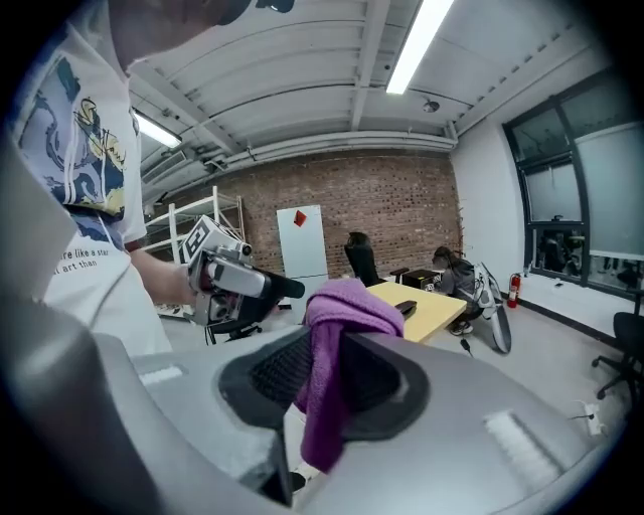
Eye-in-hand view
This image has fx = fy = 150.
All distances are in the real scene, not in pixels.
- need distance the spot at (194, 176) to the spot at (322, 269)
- 8.9 feet
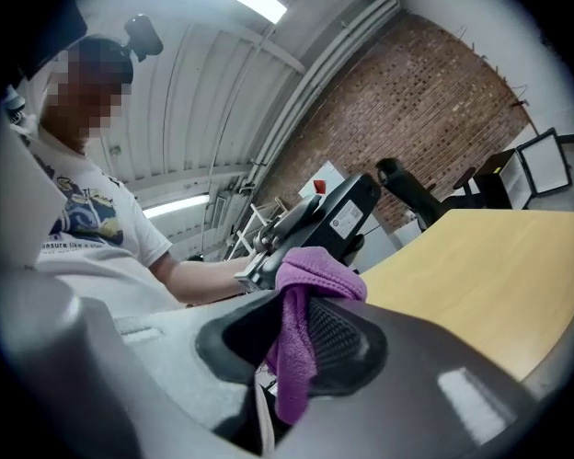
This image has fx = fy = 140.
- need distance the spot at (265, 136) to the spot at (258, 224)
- 5.5 feet
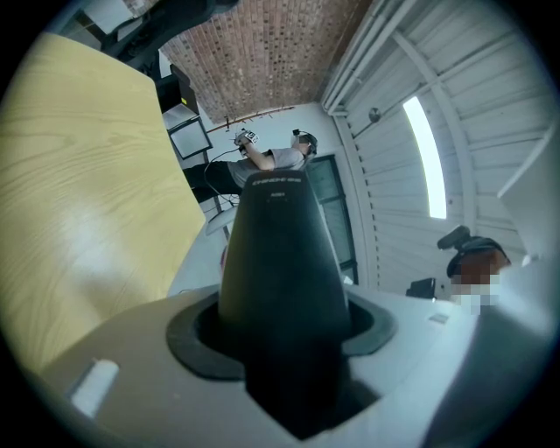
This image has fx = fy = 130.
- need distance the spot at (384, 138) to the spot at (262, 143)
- 6.5 feet
